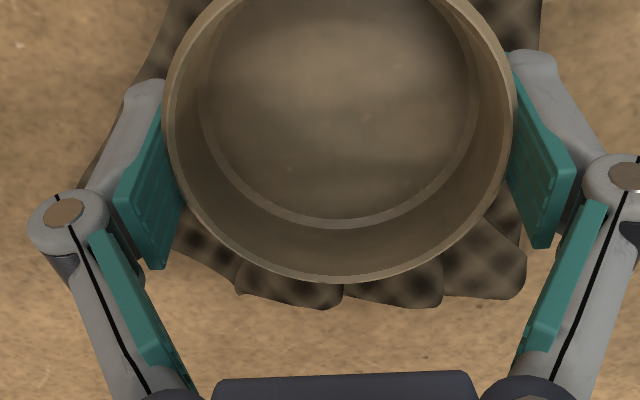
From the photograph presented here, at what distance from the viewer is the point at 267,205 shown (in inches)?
6.13

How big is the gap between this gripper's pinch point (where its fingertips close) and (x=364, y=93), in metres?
0.011

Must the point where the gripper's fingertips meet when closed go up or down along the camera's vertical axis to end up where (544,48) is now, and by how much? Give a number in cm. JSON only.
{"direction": "up", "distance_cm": 2.2}

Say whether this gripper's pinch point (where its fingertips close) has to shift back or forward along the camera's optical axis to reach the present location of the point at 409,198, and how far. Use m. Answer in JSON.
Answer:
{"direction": "forward", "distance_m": 0.020}

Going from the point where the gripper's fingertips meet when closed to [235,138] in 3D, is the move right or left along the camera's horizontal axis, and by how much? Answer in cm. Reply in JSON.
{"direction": "left", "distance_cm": 2.8}

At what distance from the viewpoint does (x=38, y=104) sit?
0.524 feet

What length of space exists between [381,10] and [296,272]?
0.070 meters

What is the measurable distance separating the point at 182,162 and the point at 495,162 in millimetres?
75

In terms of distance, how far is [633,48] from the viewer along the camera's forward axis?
146mm

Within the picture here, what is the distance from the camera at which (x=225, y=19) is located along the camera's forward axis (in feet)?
0.420

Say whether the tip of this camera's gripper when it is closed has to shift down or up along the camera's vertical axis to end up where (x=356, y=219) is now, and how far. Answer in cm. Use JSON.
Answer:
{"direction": "down", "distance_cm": 2.7}

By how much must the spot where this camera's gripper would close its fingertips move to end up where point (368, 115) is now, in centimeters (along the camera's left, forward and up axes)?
(-0.9, 0.7, 0.2)

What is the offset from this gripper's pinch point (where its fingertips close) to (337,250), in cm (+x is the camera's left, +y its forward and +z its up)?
(0.0, 1.4, -3.6)

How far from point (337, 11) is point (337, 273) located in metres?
0.067

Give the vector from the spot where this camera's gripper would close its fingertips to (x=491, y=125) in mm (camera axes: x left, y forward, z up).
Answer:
(-37, -9, -3)

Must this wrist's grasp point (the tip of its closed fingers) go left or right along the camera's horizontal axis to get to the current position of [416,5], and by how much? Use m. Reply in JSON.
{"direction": "right", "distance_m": 0.019}

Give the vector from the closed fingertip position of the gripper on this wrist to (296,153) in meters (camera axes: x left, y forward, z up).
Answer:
(0.011, 0.013, -0.008)

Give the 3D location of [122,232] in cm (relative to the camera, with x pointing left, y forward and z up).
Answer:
(4.4, 11.5, -0.7)

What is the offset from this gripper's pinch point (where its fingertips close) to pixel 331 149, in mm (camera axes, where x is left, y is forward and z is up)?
(1, 12, -7)

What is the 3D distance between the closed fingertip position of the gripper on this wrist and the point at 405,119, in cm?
2.0
